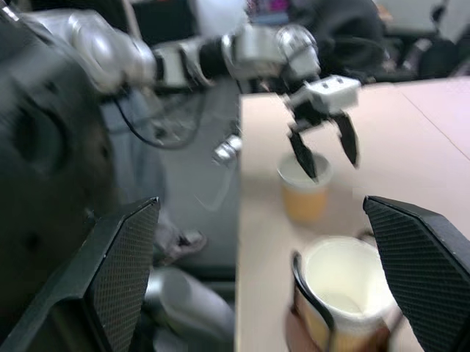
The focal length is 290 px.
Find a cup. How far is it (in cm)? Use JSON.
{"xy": [304, 193], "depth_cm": 37.9}
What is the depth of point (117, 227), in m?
0.072
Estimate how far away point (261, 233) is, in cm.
41.1
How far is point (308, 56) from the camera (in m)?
0.387
